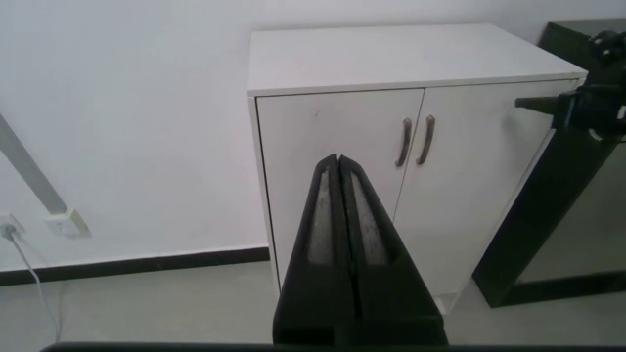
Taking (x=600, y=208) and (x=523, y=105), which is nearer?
(x=523, y=105)

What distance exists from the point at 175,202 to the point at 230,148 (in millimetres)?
283

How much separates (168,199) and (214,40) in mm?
526

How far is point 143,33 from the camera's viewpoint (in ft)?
2.273

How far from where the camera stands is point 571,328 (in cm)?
109.3

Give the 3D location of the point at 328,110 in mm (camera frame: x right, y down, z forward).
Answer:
(25, -111, 513)

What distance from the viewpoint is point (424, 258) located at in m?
0.858

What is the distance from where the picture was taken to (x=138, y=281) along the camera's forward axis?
3.883ft

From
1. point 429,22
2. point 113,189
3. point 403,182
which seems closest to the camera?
point 403,182

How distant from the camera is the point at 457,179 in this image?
0.670 meters

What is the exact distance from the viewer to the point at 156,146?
875 mm

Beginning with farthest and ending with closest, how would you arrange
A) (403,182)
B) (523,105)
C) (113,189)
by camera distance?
1. (113,189)
2. (403,182)
3. (523,105)

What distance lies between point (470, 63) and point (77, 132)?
923 millimetres

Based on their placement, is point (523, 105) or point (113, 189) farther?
point (113, 189)

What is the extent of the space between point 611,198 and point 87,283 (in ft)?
5.422

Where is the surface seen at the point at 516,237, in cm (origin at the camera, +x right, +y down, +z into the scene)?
(61.4, 17.1, 95.5)

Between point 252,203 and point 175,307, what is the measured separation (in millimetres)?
467

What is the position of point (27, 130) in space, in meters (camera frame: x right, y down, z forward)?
(-0.713, -0.124, 0.798)

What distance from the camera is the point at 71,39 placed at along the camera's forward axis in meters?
0.682

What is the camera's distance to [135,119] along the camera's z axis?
81.8 centimetres

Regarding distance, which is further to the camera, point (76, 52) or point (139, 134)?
point (139, 134)

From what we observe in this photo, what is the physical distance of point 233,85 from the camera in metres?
0.793

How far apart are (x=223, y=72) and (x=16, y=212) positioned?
0.793 metres
